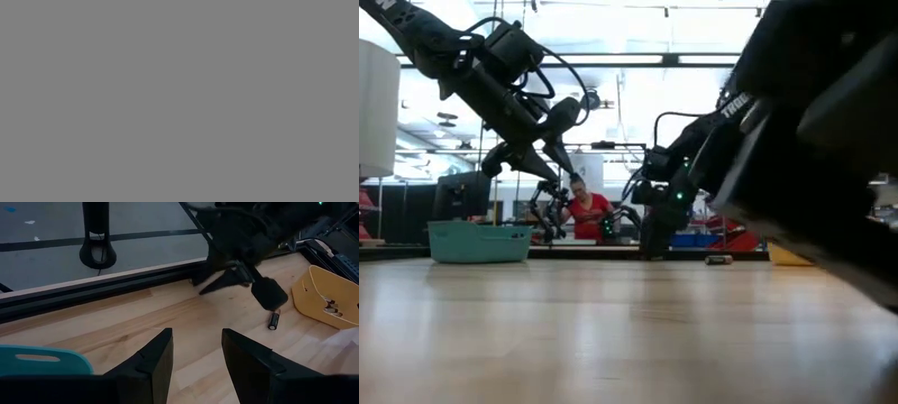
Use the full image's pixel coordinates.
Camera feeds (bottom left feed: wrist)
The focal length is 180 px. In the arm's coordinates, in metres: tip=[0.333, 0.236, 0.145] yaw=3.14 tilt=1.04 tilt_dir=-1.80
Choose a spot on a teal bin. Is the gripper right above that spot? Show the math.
Teal bin: pixel (39, 361)
Where the gripper would land: (147, 387)
Error right in the picture ≈ -0.108 m
Error up in the picture ≈ 0.007 m
Picture right, in the arm's axes = (cos(yaw), sin(yaw)) = (cos(3.14), sin(3.14)) = (-1.000, 0.002)
Picture up, in the arm's axes = (-sin(yaw), cos(yaw)) = (-0.002, -1.000)
Move = error right * picture right + error up * picture up = -0.108 * (-1.000, 0.002) + 0.007 * (-0.002, -1.000) = (0.108, -0.007) m
Target = tip + move = (0.333, 0.236) + (0.108, -0.007) = (0.441, 0.229) m
Length of the move = sqrt(0.108^2 + (-0.007)^2) = 0.108 m
Lined up (within 0.02 m)? 0.108 >= 0.02, so no
